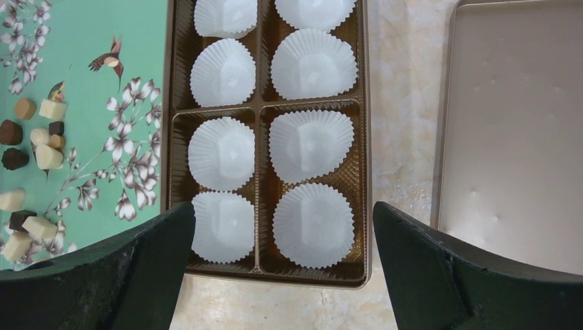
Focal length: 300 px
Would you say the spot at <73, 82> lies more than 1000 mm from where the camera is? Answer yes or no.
no

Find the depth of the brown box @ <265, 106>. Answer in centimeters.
27.8 cm

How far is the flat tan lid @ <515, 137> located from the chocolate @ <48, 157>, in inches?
20.9 in

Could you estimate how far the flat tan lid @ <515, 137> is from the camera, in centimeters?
26.3 cm

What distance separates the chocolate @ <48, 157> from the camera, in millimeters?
382 mm

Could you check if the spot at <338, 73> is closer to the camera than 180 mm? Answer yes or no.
no

